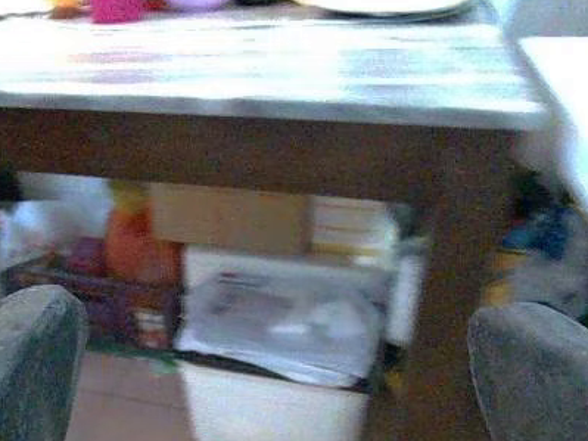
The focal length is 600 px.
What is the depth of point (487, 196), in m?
0.50
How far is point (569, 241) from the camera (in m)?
0.84
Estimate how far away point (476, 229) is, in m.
0.52
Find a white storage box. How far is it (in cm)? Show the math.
Location: (276, 419)
Edge pixels: (188, 404), (361, 433)
Span in the image = sqrt((361 - 188)^2 + (433 - 404)^2) = 175 px
Actual span ≈ 29.5 cm
Distance = focal length * actual span / span in the image = 600 * 29.5 / 175 = 101.1 cm
